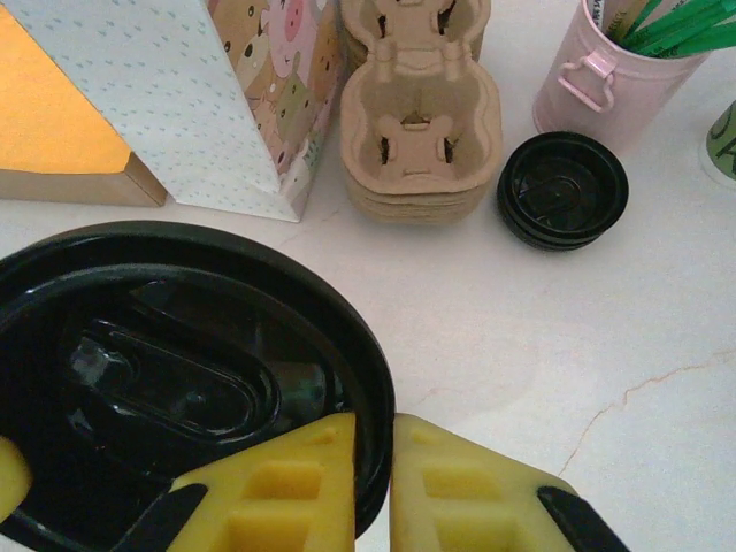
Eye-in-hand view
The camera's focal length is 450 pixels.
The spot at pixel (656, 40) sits 0.26 metres from the camera.
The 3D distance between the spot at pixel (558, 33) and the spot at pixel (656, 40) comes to 0.19 metres.
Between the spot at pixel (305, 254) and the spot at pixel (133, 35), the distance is 0.20 metres.
